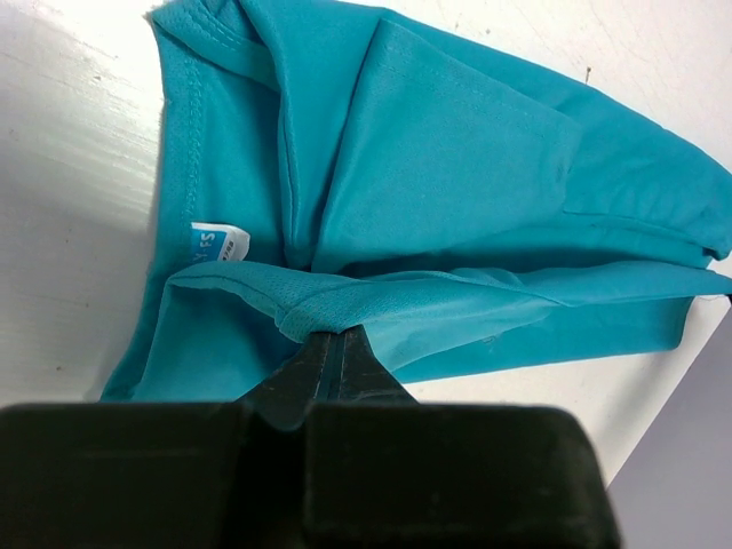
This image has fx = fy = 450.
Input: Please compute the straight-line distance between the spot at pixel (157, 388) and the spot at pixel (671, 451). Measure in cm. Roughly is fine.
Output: 83 centimeters
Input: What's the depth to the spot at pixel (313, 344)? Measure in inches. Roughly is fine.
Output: 5 inches
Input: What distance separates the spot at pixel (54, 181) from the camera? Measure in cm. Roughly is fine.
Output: 14 centimeters
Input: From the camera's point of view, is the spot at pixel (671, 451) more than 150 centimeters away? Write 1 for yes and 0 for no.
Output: 0
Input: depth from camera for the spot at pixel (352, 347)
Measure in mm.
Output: 114 millimeters
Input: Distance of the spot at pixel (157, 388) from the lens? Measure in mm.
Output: 177 millimeters
